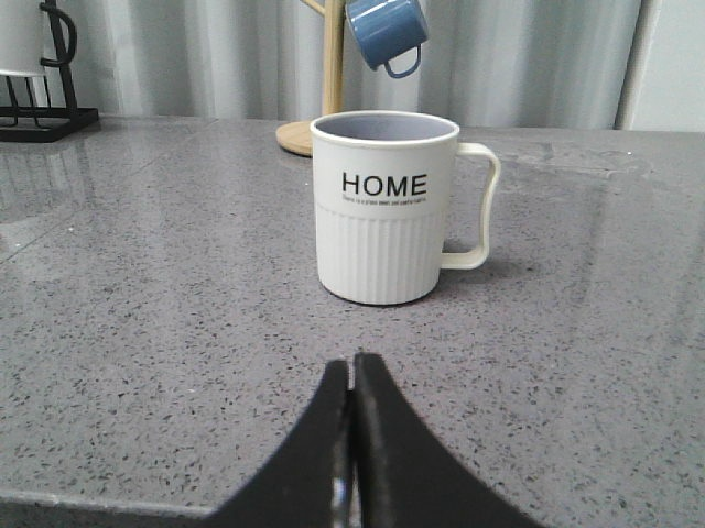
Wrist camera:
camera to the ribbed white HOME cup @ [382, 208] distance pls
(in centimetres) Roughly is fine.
28 centimetres.

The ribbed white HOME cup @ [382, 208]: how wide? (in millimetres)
104 millimetres.

